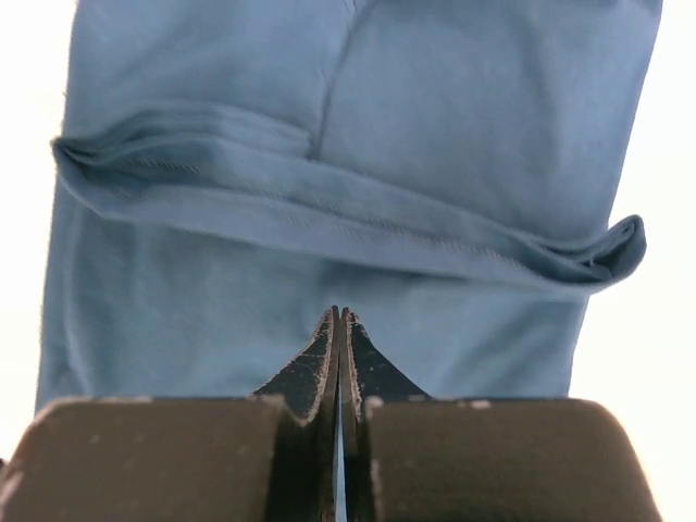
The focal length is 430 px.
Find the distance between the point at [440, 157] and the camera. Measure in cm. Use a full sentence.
From the lens, the point at [440, 157] is about 18.9 cm away.
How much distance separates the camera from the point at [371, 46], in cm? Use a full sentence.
The point at [371, 46] has a depth from the camera of 18.3 cm.
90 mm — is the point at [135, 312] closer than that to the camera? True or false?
false
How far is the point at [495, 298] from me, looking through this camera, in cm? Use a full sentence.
The estimated depth of the point at [495, 298] from the camera is 17.7 cm.
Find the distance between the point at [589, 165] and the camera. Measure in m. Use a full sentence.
In camera coordinates, the point at [589, 165] has a depth of 0.192 m.
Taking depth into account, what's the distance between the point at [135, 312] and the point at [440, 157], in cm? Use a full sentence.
In the real scene, the point at [135, 312] and the point at [440, 157] are separated by 14.9 cm, point to point.
